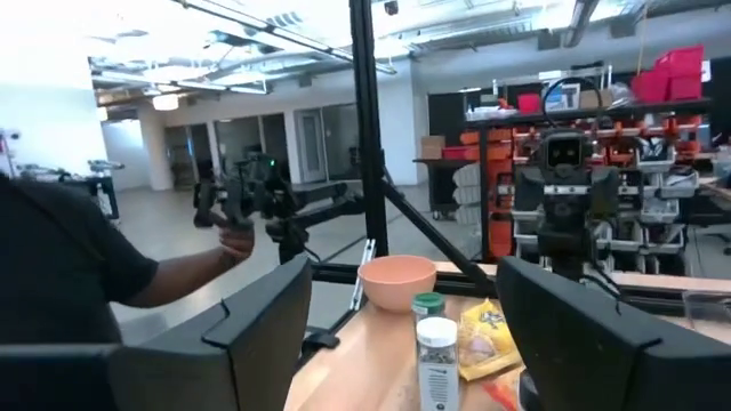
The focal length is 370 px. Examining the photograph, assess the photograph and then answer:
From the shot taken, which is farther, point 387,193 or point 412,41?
point 412,41

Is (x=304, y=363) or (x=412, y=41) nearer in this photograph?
(x=304, y=363)

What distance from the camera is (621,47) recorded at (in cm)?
424.6

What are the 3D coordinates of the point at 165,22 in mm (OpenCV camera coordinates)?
(-2238, -2045, 4043)

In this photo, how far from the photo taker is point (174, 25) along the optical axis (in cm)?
415.9

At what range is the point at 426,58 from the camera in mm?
5008

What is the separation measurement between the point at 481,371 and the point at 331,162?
4898mm

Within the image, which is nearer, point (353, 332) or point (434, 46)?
point (353, 332)

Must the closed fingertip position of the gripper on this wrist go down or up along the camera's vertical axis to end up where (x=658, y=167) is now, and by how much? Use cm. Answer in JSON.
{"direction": "up", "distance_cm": 21.8}

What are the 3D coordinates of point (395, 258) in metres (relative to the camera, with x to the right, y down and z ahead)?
(0.058, 0.106, 0.757)

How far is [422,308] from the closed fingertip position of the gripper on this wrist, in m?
0.380

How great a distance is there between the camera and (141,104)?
4.875 m

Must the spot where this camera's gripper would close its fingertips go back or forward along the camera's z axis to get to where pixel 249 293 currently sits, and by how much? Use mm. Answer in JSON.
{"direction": "back", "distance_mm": 31}

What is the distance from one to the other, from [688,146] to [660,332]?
2.391 metres

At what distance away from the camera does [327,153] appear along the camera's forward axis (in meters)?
5.238

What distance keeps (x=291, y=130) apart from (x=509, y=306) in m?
5.300

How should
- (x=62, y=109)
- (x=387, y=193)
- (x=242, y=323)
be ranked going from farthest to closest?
(x=62, y=109), (x=387, y=193), (x=242, y=323)

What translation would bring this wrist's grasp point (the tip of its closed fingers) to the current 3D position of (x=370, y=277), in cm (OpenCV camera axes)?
(-0.4, 12.0, 61.3)

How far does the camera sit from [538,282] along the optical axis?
0.085 m

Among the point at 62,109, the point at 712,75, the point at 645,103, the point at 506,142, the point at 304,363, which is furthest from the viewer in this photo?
the point at 62,109

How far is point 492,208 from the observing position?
262.6 cm

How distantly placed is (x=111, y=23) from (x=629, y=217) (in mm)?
5033

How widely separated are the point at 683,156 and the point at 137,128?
552.7cm

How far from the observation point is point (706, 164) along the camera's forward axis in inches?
77.04

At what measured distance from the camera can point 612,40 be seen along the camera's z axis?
4291mm

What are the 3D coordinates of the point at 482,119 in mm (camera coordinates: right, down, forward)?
(801, -610, 2560)

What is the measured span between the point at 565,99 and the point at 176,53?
185.94 inches
